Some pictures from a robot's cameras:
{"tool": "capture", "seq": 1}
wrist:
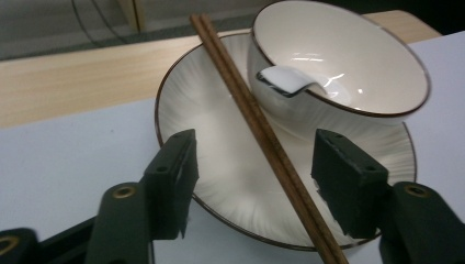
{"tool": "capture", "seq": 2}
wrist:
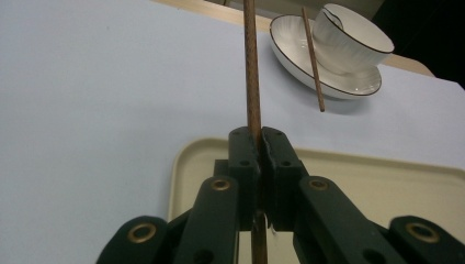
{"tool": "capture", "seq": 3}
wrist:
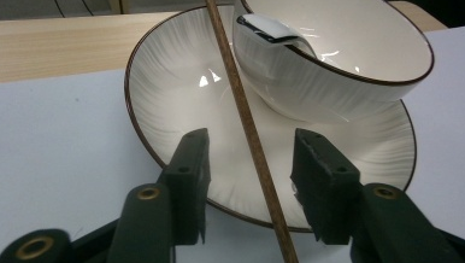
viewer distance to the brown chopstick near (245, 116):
12 cm.
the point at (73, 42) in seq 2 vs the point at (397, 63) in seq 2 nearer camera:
The point at (73, 42) in seq 2.
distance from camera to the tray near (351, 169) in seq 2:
25 cm.
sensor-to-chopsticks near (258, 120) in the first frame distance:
15 cm.
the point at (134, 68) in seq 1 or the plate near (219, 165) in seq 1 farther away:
The point at (134, 68) in seq 1.
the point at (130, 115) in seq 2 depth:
22 cm.
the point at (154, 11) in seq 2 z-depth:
33 cm.
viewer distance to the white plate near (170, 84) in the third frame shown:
17 cm.
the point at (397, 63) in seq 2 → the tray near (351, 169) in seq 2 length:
43 cm.
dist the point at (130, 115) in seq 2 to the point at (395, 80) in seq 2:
45 cm.
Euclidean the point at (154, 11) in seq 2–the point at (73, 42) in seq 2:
12 cm.
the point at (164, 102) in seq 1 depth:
16 cm.
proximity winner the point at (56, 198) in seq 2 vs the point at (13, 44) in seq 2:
The point at (56, 198) in seq 2.
